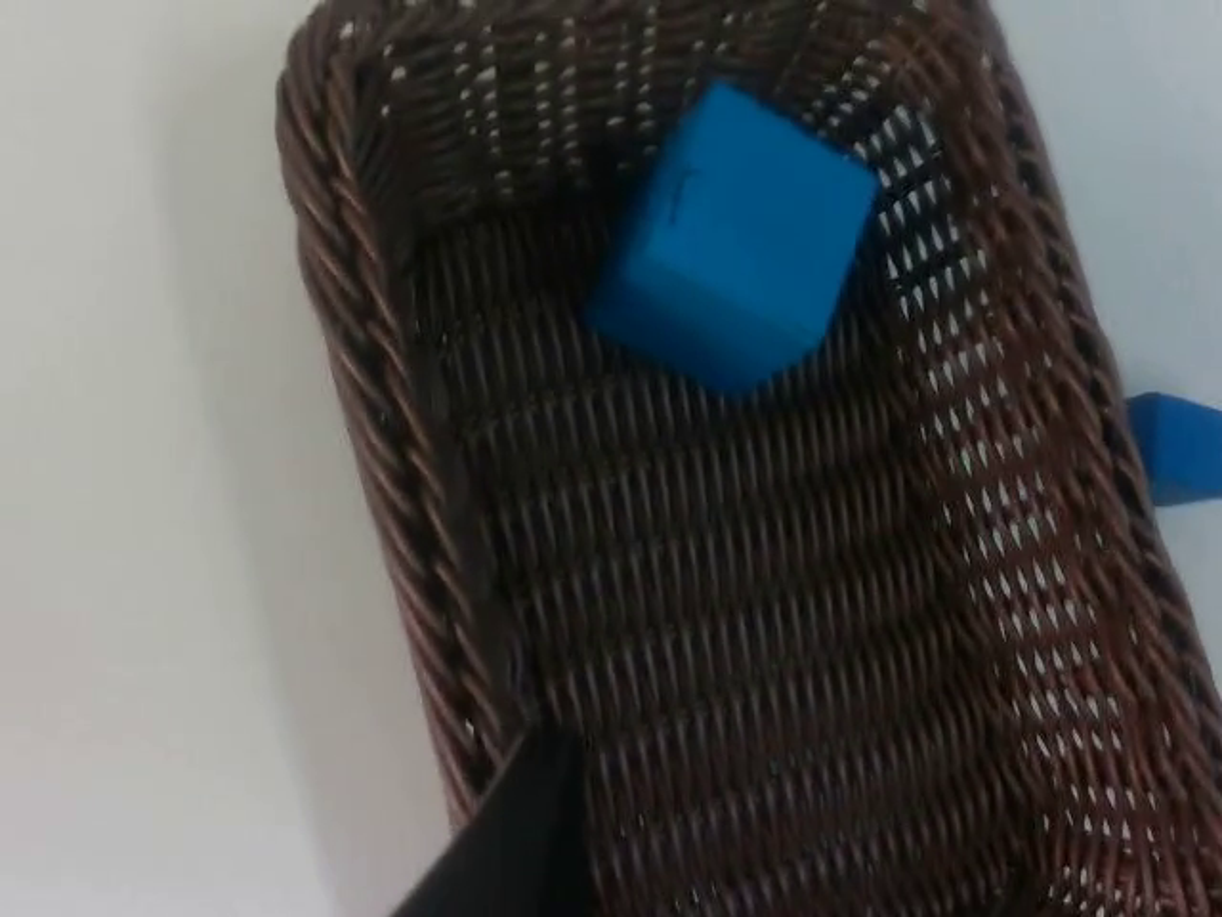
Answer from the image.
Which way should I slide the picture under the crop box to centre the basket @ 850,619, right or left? left
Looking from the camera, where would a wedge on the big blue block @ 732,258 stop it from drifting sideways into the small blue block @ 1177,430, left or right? right
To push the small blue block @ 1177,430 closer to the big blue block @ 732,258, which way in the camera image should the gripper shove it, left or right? left
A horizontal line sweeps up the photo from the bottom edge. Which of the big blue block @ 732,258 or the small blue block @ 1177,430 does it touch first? the small blue block
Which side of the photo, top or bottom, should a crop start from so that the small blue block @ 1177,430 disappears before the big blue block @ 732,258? bottom
